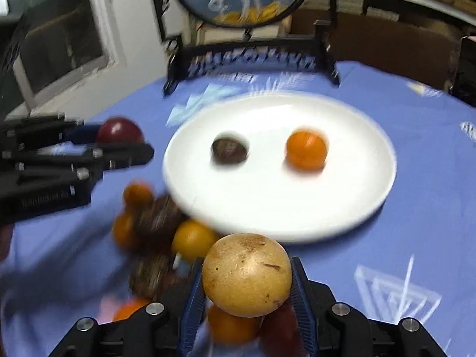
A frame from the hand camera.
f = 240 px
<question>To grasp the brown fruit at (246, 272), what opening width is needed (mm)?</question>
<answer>39 mm</answer>
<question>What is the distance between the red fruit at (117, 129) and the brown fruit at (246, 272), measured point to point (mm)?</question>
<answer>134 mm</answer>
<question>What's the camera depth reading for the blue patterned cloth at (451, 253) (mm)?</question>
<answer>171 mm</answer>
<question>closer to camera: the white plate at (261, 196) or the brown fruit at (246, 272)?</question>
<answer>the brown fruit</answer>
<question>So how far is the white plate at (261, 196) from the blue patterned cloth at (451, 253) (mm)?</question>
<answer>205 mm</answer>
